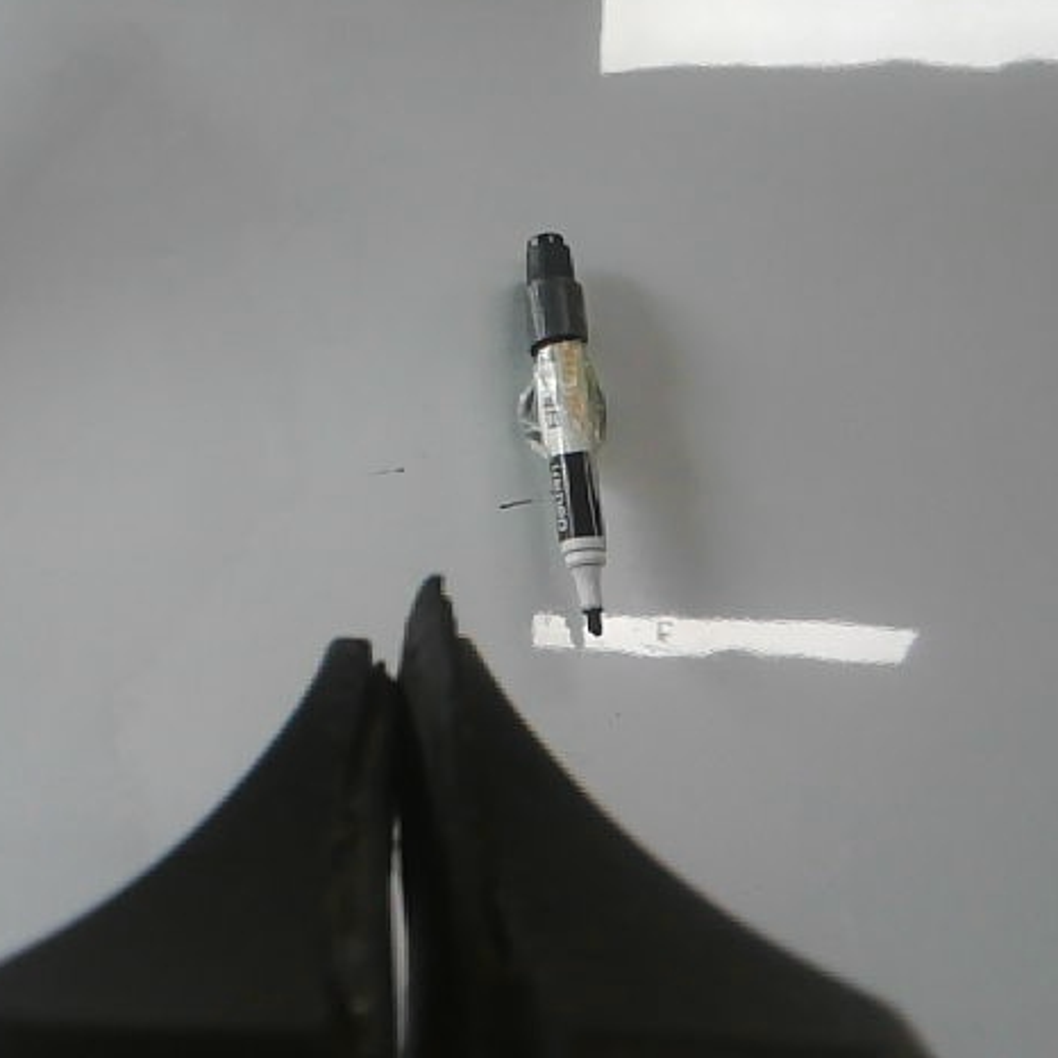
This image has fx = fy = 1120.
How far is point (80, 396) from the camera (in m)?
0.396
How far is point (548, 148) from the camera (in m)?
0.414
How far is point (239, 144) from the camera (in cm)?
41.7
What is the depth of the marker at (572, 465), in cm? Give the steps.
True size ≈ 12.9 cm
Edges: (556, 236), (583, 616)
Size in pixels = √((583 - 556)² + (616 - 236)²) = 381 px
Depth = focal length × true size / size in pixels = 1120 × 12.9 / 381 = 37.9 cm
